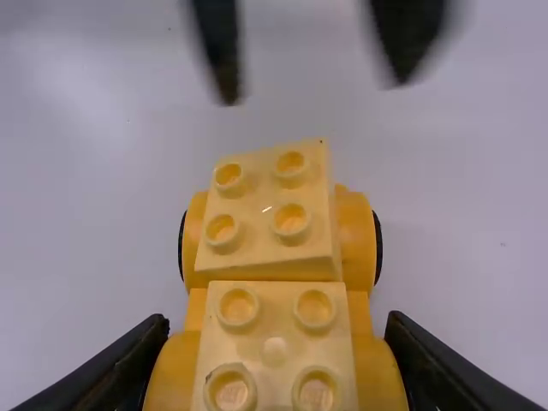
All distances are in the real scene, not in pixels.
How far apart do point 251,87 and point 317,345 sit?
16.3cm

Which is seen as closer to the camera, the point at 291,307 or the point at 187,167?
the point at 291,307

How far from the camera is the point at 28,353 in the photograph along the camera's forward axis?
10.9 cm

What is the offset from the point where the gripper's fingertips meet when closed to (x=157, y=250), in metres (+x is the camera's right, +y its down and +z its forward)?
(-0.047, -0.019, 0.037)

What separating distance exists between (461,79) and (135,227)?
0.198 metres

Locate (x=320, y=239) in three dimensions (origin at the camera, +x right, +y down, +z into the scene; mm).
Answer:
(11, 7, 78)

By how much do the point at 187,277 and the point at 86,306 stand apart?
0.157 feet

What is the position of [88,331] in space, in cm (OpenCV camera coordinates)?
(-6.3, 4.1, 11.3)

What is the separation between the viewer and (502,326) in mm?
110

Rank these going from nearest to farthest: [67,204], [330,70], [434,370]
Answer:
1. [434,370]
2. [67,204]
3. [330,70]

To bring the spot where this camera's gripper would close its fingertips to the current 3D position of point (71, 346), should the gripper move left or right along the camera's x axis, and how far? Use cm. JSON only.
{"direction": "left", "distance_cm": 6.8}

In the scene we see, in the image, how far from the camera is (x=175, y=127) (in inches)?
7.00

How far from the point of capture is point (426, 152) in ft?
0.527

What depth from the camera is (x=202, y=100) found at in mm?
192

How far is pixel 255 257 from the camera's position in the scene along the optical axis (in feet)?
0.259

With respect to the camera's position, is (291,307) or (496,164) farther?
(496,164)

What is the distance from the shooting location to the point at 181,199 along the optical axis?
14.7 cm

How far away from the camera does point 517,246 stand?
12.8 cm

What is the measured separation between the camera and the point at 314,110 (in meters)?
0.183

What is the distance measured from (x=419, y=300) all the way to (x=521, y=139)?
0.357 feet

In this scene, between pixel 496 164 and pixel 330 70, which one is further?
pixel 330 70

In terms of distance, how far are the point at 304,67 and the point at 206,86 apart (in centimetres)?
6.2

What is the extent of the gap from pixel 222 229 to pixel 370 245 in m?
0.042

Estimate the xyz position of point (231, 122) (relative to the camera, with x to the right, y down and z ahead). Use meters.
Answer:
(-0.023, -0.047, 0.179)

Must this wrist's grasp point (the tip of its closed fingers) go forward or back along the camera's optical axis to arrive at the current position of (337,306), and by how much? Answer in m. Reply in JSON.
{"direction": "back", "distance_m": 0.019}

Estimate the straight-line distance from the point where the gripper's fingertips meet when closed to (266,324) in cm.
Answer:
2.3

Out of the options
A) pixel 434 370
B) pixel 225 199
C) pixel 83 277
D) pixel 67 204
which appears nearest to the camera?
pixel 434 370
